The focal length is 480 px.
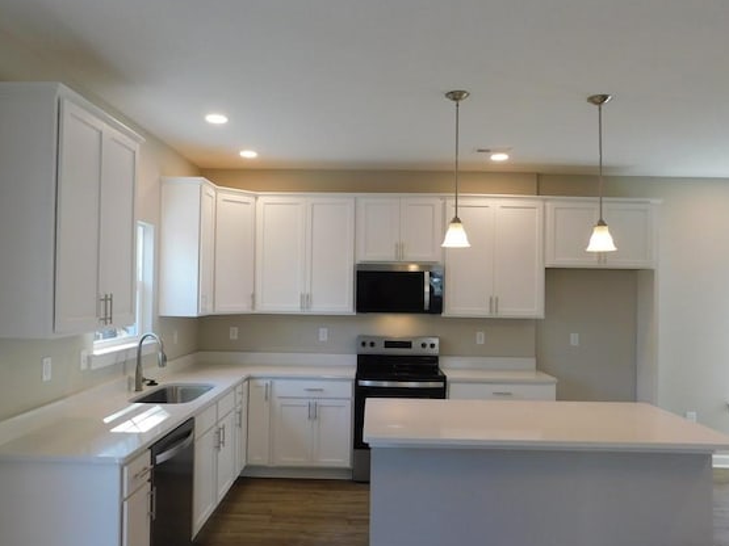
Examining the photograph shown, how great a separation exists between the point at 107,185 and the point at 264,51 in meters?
1.00

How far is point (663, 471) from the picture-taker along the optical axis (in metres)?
2.44

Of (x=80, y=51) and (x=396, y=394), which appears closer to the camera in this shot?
(x=80, y=51)

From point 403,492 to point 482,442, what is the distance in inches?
22.2

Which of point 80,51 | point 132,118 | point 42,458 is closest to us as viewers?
point 42,458

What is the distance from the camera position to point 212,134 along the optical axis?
3474 millimetres

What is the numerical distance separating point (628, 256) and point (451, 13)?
124 inches

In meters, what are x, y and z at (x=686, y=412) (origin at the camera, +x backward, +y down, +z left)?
(-4.54, 1.31, -3.01)

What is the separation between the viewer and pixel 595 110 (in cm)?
293

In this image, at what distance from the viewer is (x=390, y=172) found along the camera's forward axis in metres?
4.51

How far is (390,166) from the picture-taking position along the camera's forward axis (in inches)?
170

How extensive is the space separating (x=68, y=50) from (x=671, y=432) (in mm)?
3404

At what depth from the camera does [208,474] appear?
2993 mm

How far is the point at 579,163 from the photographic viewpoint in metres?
4.16

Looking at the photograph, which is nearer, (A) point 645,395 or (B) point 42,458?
(B) point 42,458

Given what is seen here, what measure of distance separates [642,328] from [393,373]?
7.77ft

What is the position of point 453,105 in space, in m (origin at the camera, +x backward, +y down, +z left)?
(-2.86, -0.98, -0.52)

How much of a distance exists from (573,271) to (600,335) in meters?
0.65

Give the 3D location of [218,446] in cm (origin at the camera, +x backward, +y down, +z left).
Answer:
(-317, 116, 97)

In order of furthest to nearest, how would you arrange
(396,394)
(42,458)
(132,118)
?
(396,394) → (132,118) → (42,458)

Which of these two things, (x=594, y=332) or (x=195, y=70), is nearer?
(x=195, y=70)

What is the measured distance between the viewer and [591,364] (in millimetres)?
4537

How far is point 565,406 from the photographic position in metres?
2.86
